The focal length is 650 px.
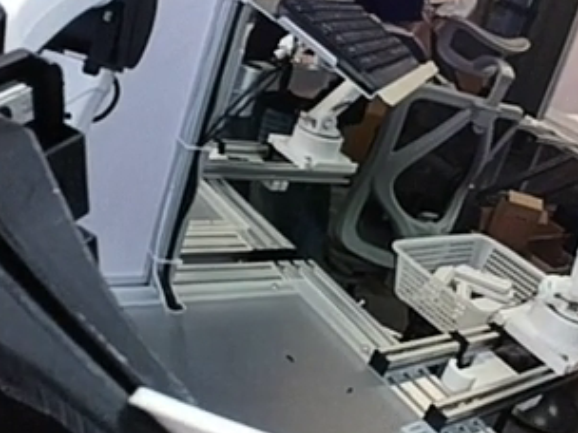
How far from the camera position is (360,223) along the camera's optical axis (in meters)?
1.927

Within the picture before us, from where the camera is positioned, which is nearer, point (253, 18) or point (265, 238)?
point (253, 18)

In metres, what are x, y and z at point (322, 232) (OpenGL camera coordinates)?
(0.094, -0.046, -1.829)

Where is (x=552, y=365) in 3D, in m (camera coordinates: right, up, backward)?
(0.392, -0.225, -0.900)

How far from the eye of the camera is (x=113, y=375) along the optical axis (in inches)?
4.04

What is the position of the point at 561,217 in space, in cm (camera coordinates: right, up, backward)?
(131.3, -1.1, -294.1)

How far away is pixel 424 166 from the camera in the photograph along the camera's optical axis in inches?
77.46

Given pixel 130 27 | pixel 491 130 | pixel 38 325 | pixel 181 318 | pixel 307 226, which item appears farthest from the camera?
pixel 491 130

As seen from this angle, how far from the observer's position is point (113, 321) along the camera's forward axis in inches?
4.22

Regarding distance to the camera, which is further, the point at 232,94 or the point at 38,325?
the point at 232,94

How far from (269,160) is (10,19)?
1.112 m

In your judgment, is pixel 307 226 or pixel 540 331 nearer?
pixel 540 331

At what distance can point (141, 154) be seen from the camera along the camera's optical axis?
0.755 meters

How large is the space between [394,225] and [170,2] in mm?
1310

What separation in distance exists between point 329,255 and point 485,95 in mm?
643

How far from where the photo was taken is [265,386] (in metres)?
0.718

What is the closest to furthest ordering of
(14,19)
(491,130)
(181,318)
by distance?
(14,19) → (181,318) → (491,130)

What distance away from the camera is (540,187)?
9.957 feet

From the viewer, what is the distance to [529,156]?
3017 millimetres

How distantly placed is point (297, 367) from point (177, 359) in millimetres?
149

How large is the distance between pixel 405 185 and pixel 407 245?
679 mm

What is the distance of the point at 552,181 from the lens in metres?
3.053

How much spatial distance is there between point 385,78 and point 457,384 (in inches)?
16.07
